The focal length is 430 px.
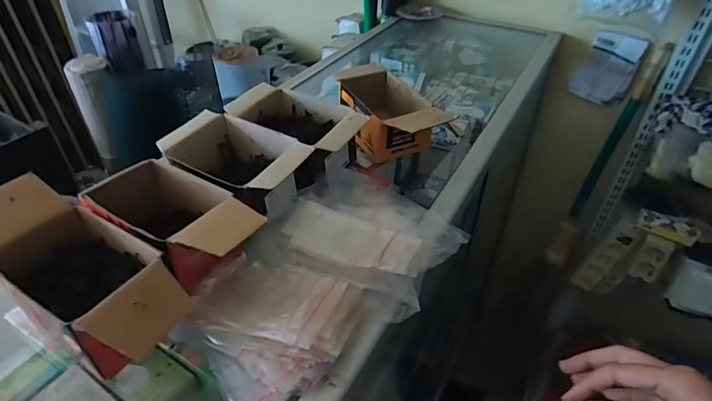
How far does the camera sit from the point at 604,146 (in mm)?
1141

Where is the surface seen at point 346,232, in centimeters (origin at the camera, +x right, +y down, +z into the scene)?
(-0.9, 3.2, 44.0)

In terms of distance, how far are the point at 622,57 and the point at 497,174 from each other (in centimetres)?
47.2

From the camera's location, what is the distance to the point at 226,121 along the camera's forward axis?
20.83 inches

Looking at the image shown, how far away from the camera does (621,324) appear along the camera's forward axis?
132.3cm

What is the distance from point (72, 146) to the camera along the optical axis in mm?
2286

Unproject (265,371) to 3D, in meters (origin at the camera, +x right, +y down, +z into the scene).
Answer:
(-0.072, 0.136, 0.345)

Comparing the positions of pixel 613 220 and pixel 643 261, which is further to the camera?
pixel 613 220

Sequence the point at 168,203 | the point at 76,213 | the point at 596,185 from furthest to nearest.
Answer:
the point at 596,185 > the point at 168,203 > the point at 76,213

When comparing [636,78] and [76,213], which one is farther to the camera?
[636,78]

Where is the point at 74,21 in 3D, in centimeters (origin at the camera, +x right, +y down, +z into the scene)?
(-116.3, -73.7, 178.2)

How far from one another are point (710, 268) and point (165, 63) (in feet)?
6.035

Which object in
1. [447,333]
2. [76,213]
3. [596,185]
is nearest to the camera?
[76,213]

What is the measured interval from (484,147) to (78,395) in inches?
22.17

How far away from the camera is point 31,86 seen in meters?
2.090

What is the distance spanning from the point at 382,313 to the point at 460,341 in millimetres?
1237

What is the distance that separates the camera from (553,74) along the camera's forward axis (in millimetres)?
1163

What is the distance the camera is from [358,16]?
125.1cm

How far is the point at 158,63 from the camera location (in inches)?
66.18

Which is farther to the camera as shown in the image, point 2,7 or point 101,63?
point 2,7

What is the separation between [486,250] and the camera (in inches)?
59.94

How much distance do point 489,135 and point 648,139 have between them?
2.069ft

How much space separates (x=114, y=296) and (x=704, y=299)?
1176mm
